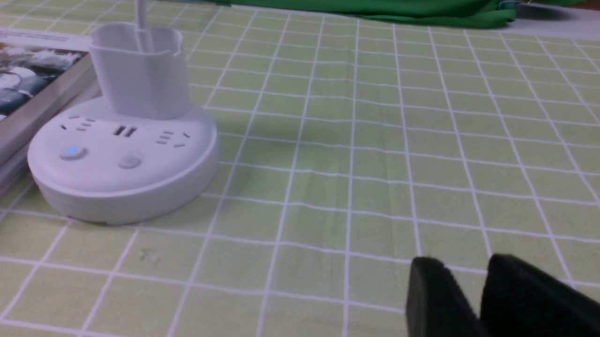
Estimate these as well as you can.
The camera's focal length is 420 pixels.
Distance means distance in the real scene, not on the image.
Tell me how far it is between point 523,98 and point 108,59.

16 inches

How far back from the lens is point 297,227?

12 inches

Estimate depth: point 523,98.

18 inches

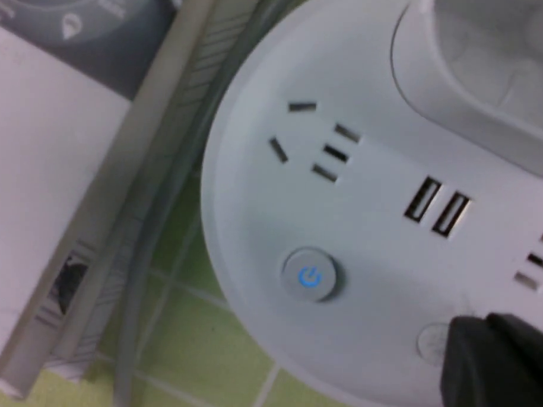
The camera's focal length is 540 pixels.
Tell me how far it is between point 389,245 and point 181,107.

3 inches

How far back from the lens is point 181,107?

6 inches

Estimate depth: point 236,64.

7 inches

